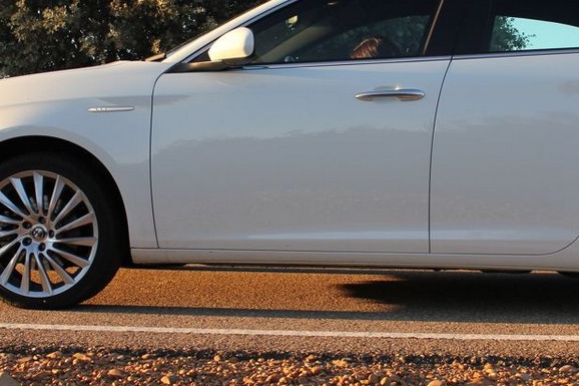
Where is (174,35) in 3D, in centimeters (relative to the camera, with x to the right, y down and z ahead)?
(-191, -263, 1919)

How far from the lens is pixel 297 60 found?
610 centimetres

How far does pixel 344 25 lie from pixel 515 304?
6.08 feet

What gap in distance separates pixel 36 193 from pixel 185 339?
1.38m

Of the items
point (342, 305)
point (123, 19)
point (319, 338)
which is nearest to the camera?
point (319, 338)

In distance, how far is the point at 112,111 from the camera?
240 inches

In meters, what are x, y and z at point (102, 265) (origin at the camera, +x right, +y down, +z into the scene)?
(-0.98, 0.38, 6.10)

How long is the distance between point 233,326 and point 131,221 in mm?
865

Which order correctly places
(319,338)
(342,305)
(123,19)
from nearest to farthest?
(319,338) < (342,305) < (123,19)

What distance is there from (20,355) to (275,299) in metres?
2.01

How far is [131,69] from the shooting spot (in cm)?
623

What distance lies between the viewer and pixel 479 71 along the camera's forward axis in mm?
5918

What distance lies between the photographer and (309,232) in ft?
19.6

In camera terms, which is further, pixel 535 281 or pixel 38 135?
pixel 535 281

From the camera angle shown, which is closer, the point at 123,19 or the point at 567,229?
the point at 567,229

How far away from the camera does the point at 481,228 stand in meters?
5.86

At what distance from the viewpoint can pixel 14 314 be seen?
19.6ft

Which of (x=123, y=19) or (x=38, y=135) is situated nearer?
(x=38, y=135)

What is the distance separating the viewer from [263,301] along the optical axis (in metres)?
6.48

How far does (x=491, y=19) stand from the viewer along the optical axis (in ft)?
20.0

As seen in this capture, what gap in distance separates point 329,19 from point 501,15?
0.94m

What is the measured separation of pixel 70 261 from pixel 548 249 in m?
2.52

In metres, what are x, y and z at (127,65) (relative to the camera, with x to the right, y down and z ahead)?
(-0.89, -0.70, 6.34)
